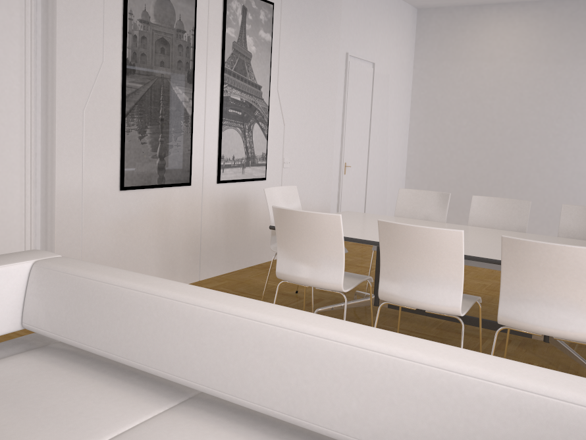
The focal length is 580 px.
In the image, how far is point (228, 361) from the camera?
1.68m

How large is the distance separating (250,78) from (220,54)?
0.47 m

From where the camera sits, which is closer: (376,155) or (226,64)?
(226,64)

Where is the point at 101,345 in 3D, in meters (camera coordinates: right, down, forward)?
(-0.64, 0.41, 1.96)

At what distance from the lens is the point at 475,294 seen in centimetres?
535

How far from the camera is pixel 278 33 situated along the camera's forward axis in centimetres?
590

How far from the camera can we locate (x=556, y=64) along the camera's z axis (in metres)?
8.44

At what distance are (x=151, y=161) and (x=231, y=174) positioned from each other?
3.38 feet

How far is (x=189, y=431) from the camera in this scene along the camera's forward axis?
5.46 feet

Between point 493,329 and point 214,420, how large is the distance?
2716 millimetres

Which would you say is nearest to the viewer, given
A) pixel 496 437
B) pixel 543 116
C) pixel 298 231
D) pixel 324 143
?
pixel 496 437

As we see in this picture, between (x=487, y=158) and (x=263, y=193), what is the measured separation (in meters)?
4.61

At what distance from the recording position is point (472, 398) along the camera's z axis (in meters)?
1.33

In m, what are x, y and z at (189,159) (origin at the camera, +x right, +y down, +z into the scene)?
(-0.89, -0.52, 4.99)

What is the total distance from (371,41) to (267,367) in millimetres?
7215

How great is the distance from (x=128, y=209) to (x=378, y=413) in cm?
344

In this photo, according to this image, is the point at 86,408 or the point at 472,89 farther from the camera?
the point at 472,89

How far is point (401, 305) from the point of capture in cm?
333

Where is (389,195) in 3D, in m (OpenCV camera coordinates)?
(1.55, -0.40, 9.34)

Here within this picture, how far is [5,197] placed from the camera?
12.5 feet

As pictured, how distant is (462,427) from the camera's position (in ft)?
4.39

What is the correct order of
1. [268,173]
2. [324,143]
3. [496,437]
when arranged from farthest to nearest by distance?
[324,143], [268,173], [496,437]

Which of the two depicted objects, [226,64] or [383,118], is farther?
[383,118]
